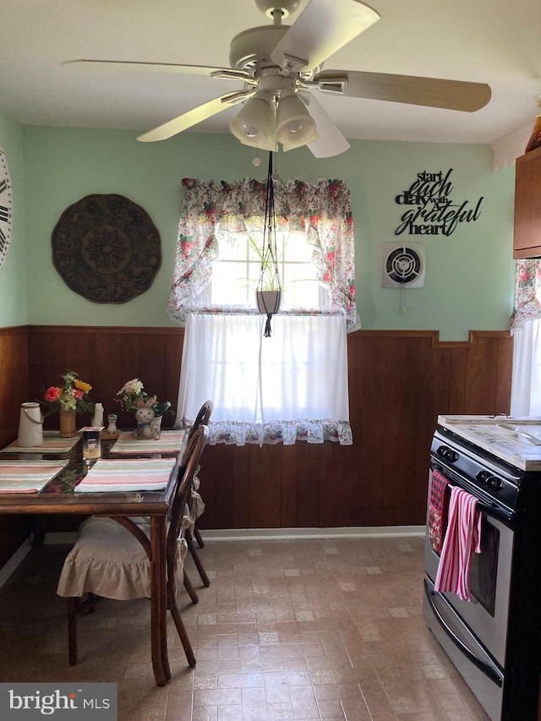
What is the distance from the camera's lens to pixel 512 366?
3549 millimetres

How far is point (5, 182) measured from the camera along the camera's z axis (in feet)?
9.69

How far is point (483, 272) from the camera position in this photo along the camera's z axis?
3527 mm

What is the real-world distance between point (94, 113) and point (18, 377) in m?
1.49

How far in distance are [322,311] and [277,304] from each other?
444 millimetres

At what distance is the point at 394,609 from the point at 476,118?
8.38 ft

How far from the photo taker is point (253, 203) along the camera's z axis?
10.7 feet

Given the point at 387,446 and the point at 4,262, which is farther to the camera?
the point at 387,446

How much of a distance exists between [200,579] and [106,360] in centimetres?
136

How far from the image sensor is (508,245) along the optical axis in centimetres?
353

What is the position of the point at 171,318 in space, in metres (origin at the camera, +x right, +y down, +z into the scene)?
(-0.59, -0.25, 3.33)

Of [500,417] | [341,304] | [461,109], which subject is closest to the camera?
[461,109]

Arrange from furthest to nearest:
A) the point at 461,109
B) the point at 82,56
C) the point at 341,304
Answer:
1. the point at 341,304
2. the point at 82,56
3. the point at 461,109

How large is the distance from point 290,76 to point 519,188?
145 cm

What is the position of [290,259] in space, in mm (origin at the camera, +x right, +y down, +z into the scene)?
(120, -611, 3365)

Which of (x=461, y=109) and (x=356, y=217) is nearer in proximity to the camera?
(x=461, y=109)

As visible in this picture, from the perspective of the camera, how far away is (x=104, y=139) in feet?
10.6

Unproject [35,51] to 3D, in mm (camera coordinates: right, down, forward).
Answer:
(-928, -1219, 2203)

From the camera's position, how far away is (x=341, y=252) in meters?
3.33

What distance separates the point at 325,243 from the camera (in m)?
3.31

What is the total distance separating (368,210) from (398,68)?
3.83 feet

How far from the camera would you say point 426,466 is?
3.57 meters

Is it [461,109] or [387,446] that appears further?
[387,446]
